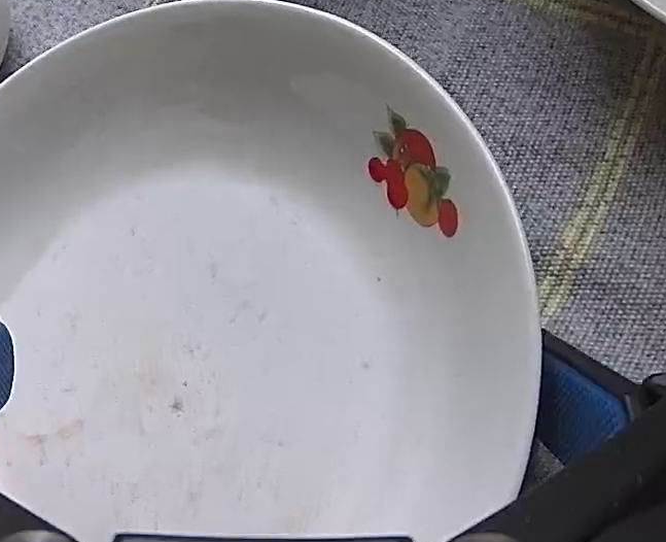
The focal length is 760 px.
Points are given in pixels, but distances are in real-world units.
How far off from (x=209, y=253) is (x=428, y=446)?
0.245 ft

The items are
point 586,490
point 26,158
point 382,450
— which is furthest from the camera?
point 26,158

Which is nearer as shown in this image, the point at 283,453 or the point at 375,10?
the point at 283,453

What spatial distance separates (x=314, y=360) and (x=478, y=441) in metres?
0.05

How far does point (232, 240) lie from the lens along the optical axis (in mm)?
181

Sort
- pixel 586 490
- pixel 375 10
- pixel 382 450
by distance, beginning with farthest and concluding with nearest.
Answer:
pixel 375 10 > pixel 382 450 > pixel 586 490

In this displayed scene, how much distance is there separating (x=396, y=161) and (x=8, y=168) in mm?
98

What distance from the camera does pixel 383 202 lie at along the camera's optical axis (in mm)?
165

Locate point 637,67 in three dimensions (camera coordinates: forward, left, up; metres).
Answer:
(0.172, -0.075, 0.047)

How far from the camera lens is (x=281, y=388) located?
16.6 cm

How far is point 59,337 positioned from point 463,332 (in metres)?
0.10

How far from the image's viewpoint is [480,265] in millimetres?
137

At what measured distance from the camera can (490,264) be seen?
0.13m

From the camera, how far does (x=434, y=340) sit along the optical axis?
5.99 inches

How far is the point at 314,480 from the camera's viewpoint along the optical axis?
15.7 centimetres

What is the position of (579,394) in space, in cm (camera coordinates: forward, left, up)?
(11.0, -3.7, -1.9)

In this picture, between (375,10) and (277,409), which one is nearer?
(277,409)

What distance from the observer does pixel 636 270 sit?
0.533 feet

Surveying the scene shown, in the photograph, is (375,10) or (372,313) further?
(375,10)

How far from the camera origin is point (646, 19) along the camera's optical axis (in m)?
0.17

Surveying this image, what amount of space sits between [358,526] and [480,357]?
4.2 cm

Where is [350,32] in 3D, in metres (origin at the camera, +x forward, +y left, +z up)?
(0.142, -0.004, 0.045)

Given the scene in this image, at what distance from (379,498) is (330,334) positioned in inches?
1.54
